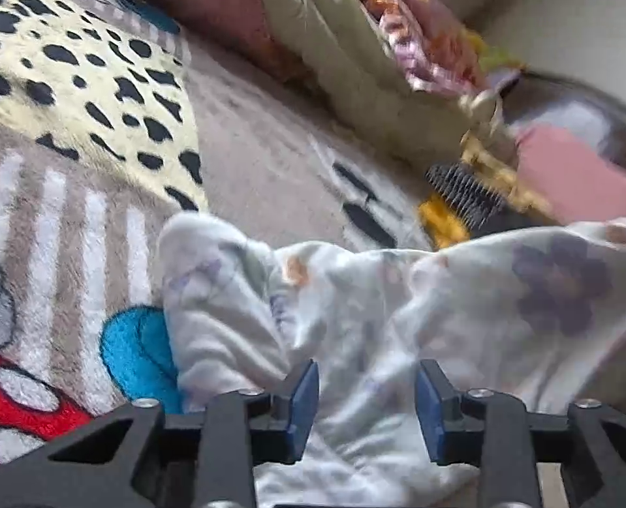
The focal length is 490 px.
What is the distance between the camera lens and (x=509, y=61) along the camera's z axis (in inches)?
58.72

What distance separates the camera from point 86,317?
172 mm

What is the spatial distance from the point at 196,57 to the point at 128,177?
295mm

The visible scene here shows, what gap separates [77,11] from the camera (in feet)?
1.22

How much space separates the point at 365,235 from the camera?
0.45m

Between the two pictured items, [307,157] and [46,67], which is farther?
[307,157]

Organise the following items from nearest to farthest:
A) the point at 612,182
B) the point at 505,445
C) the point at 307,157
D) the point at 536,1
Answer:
the point at 505,445 → the point at 307,157 → the point at 612,182 → the point at 536,1

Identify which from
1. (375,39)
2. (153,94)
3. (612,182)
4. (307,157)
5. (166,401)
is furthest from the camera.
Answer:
(612,182)

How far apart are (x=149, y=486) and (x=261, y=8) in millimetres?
623

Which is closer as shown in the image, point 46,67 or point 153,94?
point 46,67

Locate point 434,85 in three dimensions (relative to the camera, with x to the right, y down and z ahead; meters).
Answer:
(0.187, -0.268, 0.715)

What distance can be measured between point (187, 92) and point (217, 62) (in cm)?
15.1

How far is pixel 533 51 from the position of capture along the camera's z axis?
1.55m

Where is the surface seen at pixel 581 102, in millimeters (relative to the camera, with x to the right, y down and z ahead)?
(830, -486, 1302)

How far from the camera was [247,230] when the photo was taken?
1.020 feet

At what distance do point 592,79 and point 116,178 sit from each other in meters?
1.60

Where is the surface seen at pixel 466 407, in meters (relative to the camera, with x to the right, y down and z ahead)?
(0.033, 0.034, 0.099)

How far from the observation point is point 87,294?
0.18 meters

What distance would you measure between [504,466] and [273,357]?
4.67 inches

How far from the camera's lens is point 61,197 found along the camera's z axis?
0.20 meters

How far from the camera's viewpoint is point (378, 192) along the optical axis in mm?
587

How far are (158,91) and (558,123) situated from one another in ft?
4.31
